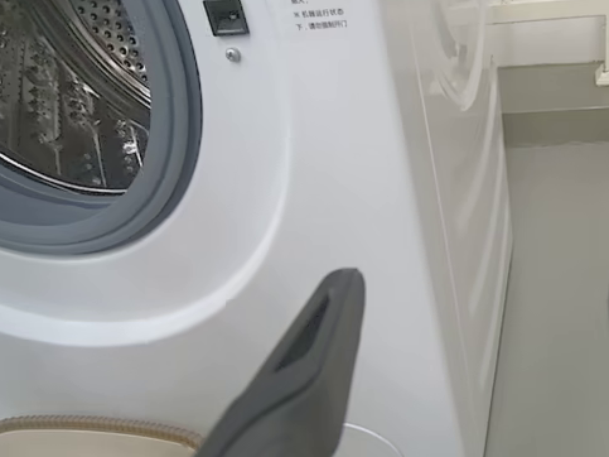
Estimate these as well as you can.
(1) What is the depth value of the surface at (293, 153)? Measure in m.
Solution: Approximately 0.382 m
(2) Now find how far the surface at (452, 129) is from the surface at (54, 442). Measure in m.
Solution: Approximately 0.445 m
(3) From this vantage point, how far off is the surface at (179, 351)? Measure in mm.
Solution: Approximately 527 mm
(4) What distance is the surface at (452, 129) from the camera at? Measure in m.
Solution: Approximately 0.455 m
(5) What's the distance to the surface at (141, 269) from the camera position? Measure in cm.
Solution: Approximately 51.3 cm
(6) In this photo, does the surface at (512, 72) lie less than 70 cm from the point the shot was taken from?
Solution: No
